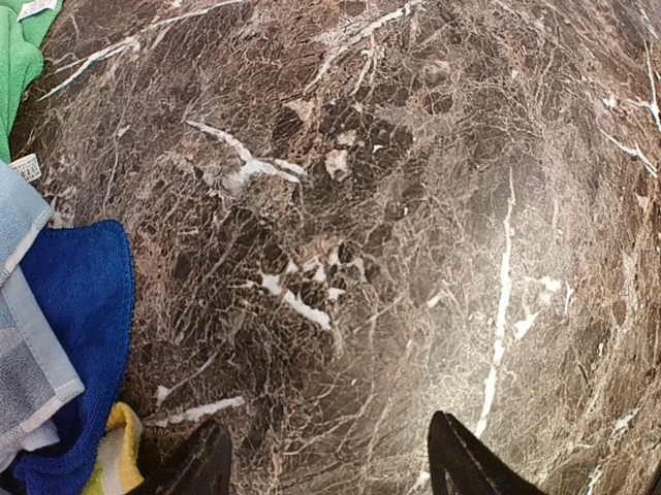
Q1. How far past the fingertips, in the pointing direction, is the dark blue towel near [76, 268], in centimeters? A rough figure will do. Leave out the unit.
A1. 7

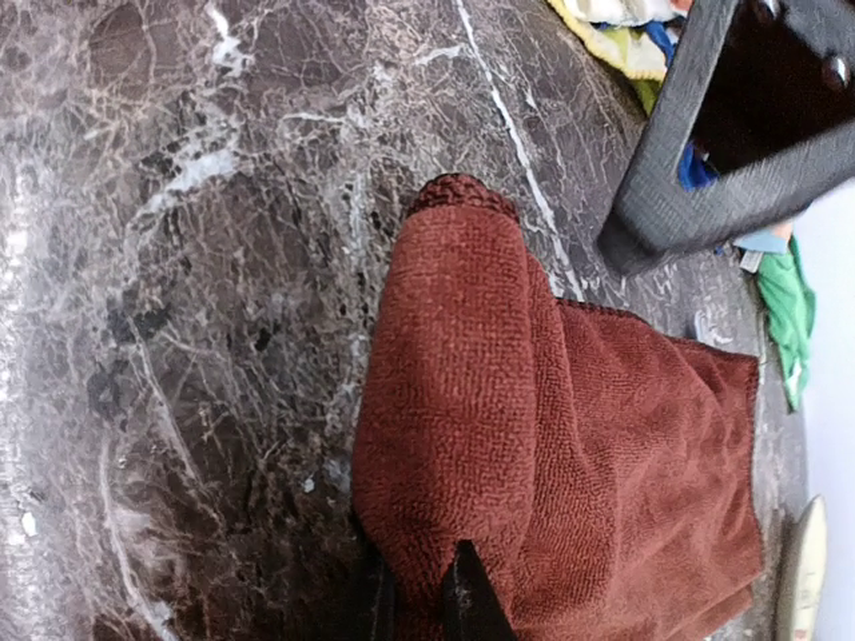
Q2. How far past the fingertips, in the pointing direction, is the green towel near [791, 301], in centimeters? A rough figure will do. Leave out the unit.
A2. 25

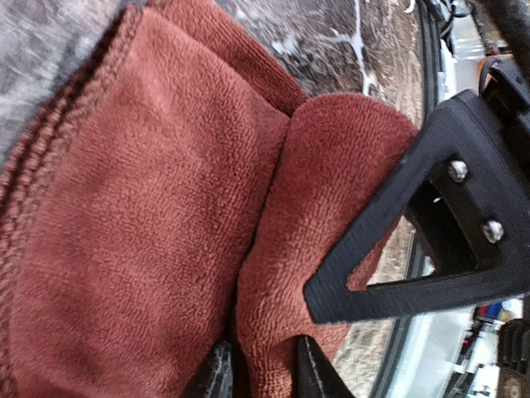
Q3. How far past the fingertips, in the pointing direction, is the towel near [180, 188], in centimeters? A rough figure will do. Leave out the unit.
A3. 2

